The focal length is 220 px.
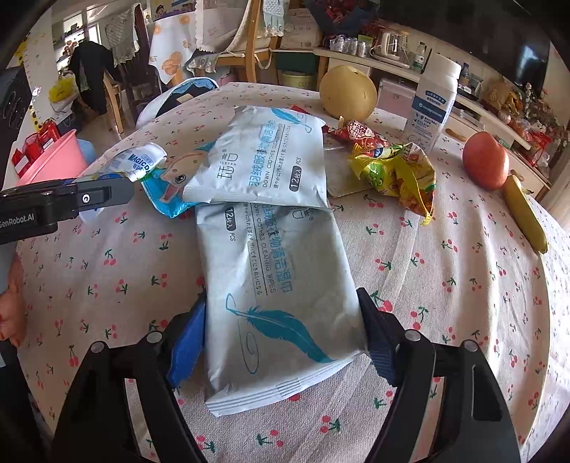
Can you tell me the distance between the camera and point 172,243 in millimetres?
143

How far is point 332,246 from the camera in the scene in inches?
4.86

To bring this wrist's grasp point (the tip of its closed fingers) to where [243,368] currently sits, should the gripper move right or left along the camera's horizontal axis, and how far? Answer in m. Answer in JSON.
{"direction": "left", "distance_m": 0.021}

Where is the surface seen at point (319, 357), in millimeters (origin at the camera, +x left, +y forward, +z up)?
(-15, 88, -55)

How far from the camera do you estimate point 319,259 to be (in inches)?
4.73

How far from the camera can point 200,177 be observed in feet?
0.447

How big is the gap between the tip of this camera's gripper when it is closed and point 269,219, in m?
0.050

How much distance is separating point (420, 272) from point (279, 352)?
0.364 ft

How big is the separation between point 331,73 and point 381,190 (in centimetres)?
18.5

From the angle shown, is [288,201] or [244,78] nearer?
[288,201]

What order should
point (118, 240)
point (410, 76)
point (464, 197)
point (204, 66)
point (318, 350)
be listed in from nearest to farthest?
point (318, 350), point (118, 240), point (464, 197), point (410, 76), point (204, 66)

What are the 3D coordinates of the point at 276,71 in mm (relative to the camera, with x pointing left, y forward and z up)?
(70, 1216, 1146)

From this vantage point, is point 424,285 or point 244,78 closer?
point 424,285

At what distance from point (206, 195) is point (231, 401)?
121mm

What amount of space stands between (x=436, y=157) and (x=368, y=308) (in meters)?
0.249

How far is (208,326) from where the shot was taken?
0.318 ft

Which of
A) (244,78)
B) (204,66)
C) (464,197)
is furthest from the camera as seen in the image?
(244,78)

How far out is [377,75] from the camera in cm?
92.6

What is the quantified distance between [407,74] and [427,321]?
1.301 metres

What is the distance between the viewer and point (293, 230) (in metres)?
0.136

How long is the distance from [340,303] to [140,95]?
5.931 ft

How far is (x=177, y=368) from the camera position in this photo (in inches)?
2.49

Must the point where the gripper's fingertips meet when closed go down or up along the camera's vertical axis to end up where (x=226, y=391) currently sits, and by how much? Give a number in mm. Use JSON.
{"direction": "down", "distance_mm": 32}

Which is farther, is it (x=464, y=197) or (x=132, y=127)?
(x=132, y=127)

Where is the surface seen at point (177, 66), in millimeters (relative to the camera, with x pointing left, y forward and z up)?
(628, 857, 976)

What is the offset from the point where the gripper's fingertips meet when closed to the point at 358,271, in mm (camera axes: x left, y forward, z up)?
(-45, 6, 14)

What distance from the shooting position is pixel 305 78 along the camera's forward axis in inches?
45.18
